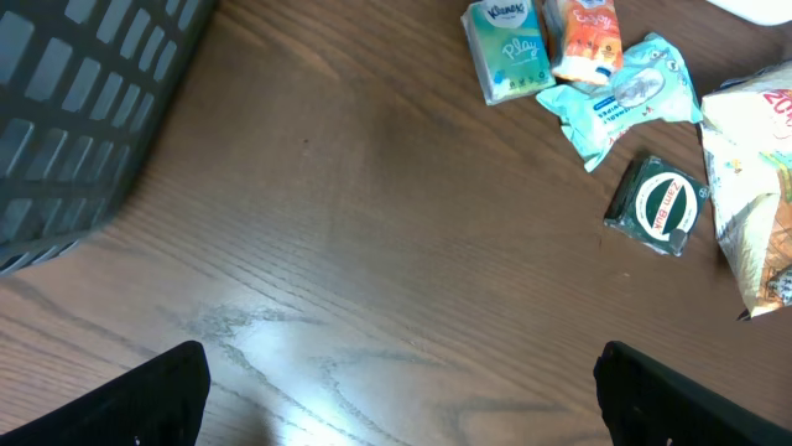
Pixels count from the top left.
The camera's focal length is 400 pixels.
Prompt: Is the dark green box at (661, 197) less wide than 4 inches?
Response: Yes.

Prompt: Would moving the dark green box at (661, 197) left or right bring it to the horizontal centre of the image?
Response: left

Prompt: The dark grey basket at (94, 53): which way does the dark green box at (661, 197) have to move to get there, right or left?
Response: left

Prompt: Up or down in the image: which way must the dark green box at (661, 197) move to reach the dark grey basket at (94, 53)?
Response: up

